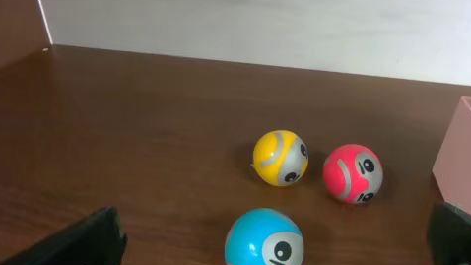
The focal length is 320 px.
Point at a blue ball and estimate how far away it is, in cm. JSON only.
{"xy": [263, 240], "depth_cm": 22.1}
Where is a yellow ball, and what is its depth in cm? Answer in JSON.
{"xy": [281, 152], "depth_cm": 32.1}
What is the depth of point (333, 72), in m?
0.636
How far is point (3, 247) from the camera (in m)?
0.271
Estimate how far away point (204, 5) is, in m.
0.615
